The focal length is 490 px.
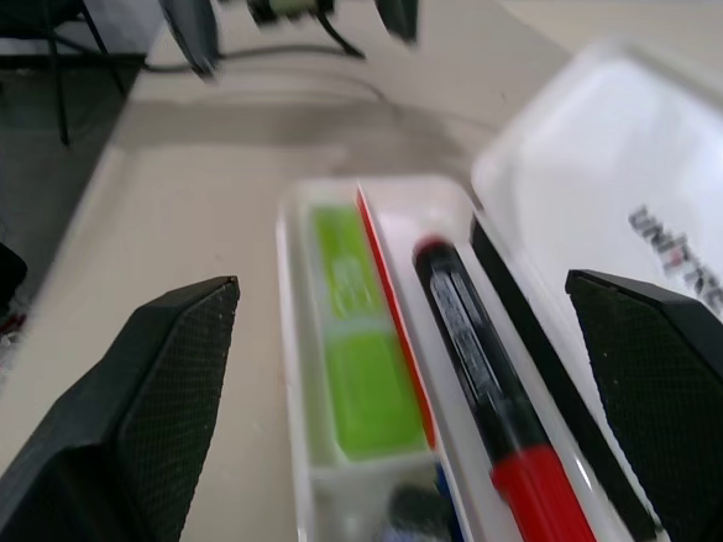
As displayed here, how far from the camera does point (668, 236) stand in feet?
0.554

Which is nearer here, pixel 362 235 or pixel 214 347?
pixel 214 347

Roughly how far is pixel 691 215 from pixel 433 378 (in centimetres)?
10.7

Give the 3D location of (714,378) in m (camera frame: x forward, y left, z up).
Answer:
(0.062, -0.046, -0.014)

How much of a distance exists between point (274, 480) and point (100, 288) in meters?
0.120

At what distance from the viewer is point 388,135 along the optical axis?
0.311m

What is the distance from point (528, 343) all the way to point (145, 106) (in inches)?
11.78

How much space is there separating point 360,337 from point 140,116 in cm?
24.9

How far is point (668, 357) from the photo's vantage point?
0.070 meters

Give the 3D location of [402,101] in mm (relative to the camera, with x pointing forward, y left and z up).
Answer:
(349, -30, 124)

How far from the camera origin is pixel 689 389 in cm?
6.6

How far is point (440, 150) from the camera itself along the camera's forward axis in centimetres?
30.1

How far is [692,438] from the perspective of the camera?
0.065 metres

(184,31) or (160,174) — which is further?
(160,174)

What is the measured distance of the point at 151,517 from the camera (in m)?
0.062

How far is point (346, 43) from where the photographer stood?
1.394 feet

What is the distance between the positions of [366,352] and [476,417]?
0.137 feet

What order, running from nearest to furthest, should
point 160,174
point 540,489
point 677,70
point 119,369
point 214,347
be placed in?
point 119,369 → point 214,347 → point 540,489 → point 677,70 → point 160,174

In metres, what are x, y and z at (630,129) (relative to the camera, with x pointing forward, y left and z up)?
(0.190, -0.108, 0.057)

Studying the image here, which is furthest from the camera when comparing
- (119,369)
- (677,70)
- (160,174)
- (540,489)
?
(160,174)

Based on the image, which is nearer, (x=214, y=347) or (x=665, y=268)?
(x=214, y=347)

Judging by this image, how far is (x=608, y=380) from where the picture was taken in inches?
3.46
